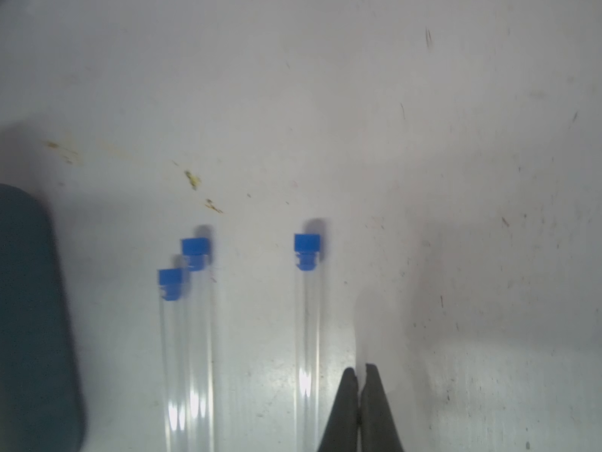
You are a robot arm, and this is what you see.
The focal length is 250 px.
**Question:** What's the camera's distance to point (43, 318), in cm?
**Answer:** 21.7 centimeters

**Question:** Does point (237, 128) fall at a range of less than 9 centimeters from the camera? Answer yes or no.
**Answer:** no

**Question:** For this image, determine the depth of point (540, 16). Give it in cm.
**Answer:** 11.3 centimeters

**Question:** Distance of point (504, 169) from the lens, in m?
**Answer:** 0.115 meters

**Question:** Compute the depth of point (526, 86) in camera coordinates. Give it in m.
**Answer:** 0.113 meters

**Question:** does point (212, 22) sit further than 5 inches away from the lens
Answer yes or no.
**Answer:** yes

